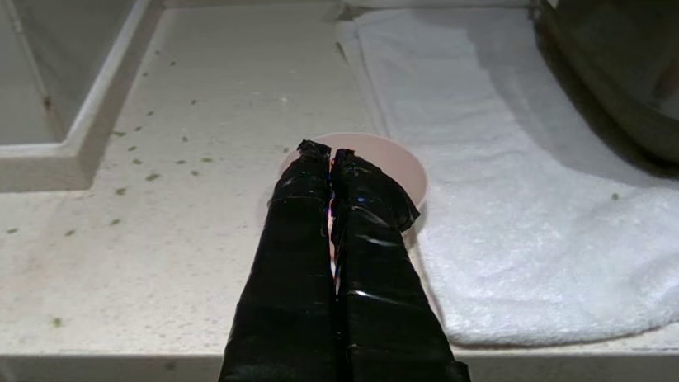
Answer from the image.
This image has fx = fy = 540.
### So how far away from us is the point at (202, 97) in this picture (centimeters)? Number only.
59.9

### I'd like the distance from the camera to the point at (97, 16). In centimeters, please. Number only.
55.7

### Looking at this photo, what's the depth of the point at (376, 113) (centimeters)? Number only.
57.6

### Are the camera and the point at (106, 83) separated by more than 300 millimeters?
Yes.

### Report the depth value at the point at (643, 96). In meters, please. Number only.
0.459

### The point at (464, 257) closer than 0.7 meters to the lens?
Yes.

